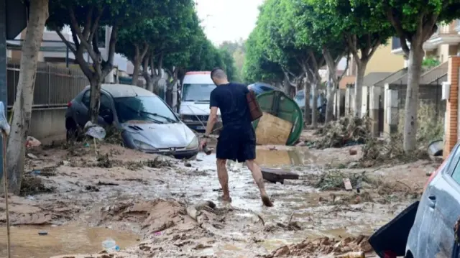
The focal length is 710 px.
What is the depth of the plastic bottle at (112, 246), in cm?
700.0
